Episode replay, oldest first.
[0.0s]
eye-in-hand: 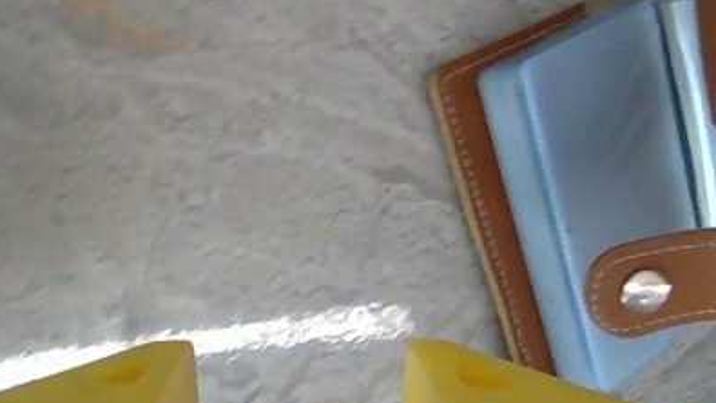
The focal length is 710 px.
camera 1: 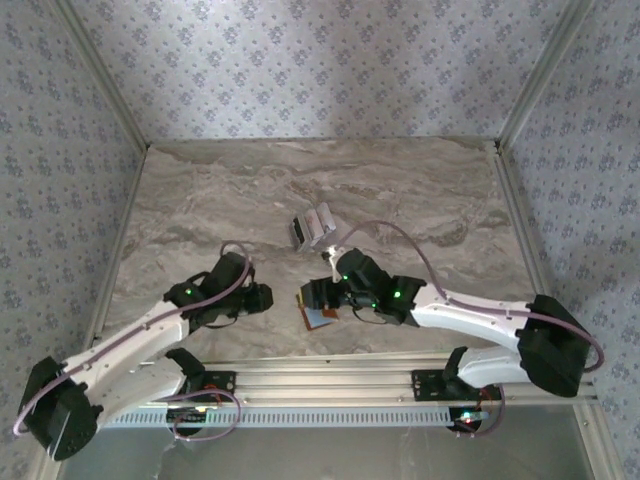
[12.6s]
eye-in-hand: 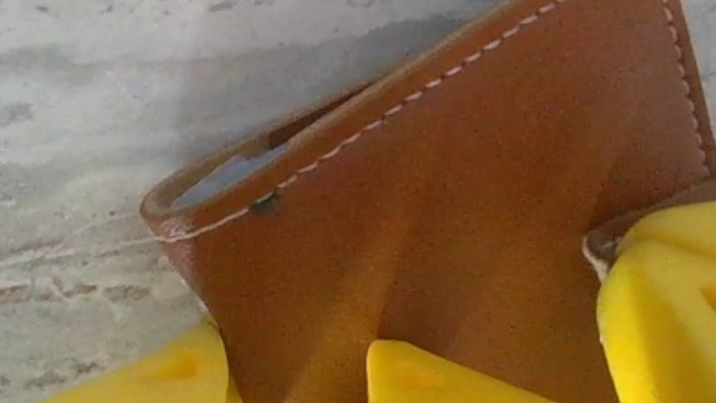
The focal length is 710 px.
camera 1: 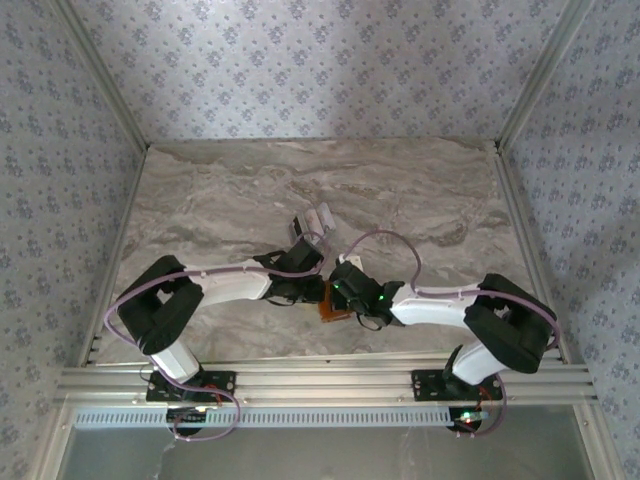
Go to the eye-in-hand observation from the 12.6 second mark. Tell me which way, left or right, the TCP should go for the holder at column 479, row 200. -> right
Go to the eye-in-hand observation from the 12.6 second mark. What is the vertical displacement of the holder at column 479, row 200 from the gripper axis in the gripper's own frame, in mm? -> 23 up
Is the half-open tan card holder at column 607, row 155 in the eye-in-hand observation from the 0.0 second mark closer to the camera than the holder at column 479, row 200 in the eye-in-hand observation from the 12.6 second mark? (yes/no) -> No.
